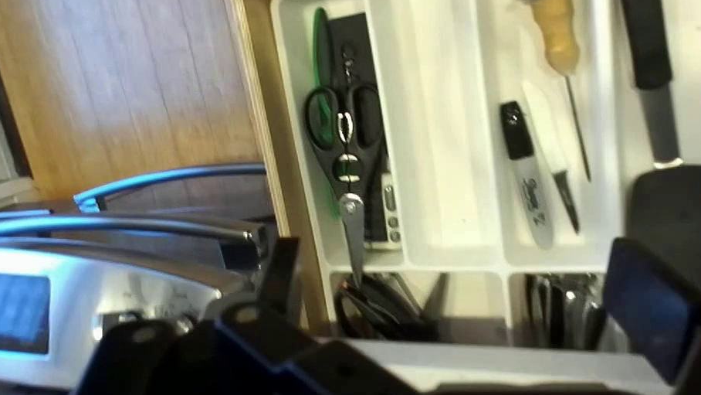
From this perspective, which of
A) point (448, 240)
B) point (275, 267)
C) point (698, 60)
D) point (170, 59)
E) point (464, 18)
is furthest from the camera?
point (170, 59)

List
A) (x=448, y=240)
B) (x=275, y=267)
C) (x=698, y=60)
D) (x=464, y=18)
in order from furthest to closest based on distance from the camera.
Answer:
(x=448, y=240) → (x=464, y=18) → (x=698, y=60) → (x=275, y=267)

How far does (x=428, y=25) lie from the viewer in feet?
1.71

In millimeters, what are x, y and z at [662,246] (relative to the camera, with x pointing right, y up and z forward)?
(251, -39, 459)

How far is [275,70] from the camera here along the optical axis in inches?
21.24

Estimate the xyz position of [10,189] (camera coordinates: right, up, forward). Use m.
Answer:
(-1.245, 0.028, 2.063)

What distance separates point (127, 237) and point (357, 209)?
14.32 inches

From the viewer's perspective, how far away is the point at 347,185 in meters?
0.56

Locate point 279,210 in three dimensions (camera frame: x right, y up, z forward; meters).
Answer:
(-0.068, -0.013, 0.541)

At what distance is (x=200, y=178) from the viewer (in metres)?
1.08

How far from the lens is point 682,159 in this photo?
1.525ft

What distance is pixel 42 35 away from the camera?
5.540 feet

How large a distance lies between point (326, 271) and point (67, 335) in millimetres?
277

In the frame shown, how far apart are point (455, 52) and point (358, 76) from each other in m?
0.09

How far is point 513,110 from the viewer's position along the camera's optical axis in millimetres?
500

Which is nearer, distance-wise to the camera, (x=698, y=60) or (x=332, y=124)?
(x=698, y=60)

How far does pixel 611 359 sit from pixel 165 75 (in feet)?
4.58

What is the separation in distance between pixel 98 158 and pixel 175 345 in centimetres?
179.0

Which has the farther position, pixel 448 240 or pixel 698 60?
pixel 448 240

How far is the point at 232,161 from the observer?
1.52 meters

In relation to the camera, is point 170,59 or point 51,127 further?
point 51,127

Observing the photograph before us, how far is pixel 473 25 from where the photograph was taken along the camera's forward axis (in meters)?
0.47

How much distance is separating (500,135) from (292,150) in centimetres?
19.6
